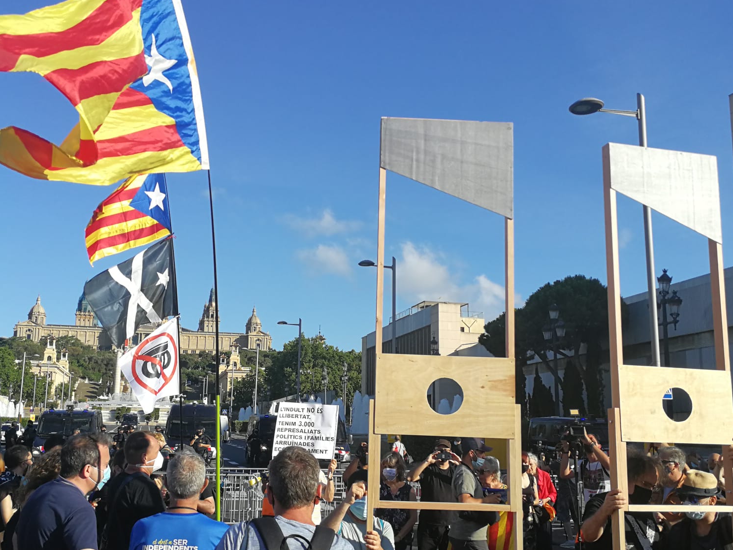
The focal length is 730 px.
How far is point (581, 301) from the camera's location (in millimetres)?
47695

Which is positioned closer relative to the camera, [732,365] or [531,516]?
[531,516]

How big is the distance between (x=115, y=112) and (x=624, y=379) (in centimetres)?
501

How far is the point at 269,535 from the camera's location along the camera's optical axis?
282 centimetres

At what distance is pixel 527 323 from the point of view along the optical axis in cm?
5049

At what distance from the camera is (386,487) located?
27.4 ft

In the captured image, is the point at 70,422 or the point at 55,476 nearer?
the point at 55,476

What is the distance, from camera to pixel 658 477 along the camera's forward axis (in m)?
4.83

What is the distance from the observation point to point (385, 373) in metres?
4.51

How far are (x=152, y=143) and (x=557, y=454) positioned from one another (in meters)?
19.4

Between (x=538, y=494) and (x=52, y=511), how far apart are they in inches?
280

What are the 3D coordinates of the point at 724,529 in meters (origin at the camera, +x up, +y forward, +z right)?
(-1.66, 4.72, 2.34)

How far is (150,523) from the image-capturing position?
3.73 m

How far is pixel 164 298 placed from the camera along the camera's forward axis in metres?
9.45

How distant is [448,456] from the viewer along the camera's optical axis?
24.8 ft

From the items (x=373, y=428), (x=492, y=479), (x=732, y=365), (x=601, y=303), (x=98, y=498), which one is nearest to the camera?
(x=373, y=428)

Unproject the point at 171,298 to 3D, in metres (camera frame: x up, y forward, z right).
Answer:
(-0.31, 9.41, -2.52)

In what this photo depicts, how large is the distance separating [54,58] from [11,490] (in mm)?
3722

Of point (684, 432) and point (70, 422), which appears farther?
point (70, 422)

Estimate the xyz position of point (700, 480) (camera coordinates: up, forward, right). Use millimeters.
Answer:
(-1404, 4959, 2283)

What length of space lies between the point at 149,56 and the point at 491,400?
4.71 metres

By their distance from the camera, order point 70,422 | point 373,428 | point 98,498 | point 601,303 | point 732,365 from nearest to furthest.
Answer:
point 373,428, point 98,498, point 70,422, point 732,365, point 601,303

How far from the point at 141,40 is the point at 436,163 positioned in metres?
3.47
